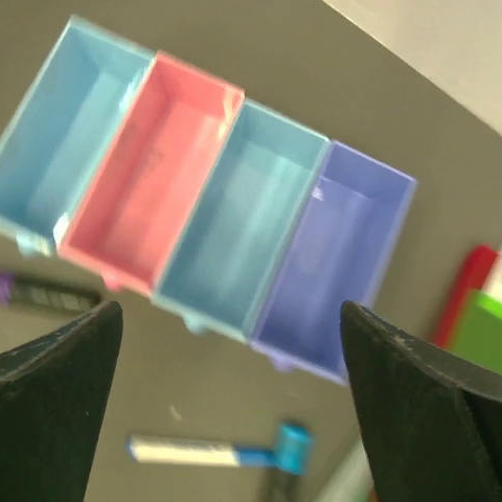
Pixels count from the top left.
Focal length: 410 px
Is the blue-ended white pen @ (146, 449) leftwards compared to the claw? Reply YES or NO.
YES.
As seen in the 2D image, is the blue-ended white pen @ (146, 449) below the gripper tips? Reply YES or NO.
YES.
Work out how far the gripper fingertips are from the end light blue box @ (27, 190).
I estimate 28.5 cm.
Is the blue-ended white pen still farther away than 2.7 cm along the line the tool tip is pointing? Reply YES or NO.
NO.
